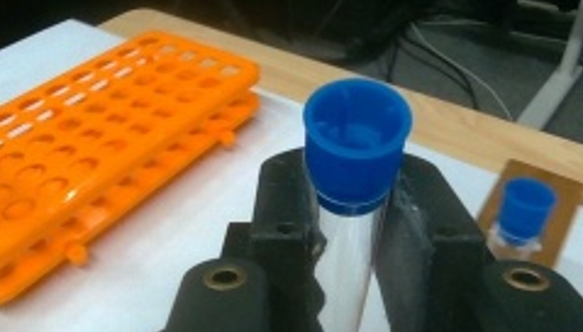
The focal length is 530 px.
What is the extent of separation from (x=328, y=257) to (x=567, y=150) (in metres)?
0.401

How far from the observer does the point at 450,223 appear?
0.244 feet

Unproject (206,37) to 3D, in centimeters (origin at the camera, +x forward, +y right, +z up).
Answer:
(58.5, -9.4, 14.1)

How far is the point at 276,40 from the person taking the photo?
161.9 cm

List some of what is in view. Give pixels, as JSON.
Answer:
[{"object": "clear test tube", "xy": [342, 279]}, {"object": "wooden rack", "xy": [559, 203]}]

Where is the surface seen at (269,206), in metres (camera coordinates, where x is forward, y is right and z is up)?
(0.079, -0.003, -0.006)

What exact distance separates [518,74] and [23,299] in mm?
1680

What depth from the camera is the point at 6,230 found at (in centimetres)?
27.7

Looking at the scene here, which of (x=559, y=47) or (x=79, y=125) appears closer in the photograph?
(x=79, y=125)

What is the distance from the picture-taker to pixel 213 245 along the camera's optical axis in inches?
12.96

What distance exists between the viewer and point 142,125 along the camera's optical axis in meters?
0.351

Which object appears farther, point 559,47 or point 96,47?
point 559,47

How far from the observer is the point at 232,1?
161.4 cm

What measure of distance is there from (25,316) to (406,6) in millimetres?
1767

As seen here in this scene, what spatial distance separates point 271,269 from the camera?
0.243 feet

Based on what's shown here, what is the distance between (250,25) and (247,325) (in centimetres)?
163.7

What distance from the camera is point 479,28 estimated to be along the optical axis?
1935mm
